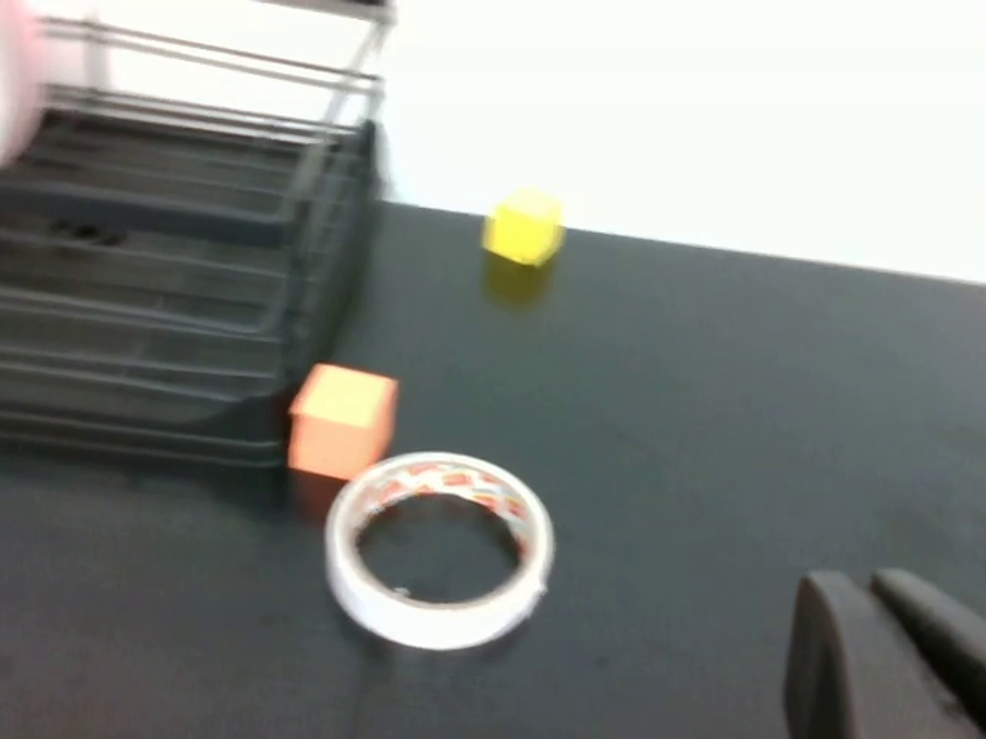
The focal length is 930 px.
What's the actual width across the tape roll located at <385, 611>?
9.6cm
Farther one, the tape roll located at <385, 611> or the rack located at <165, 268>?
The rack
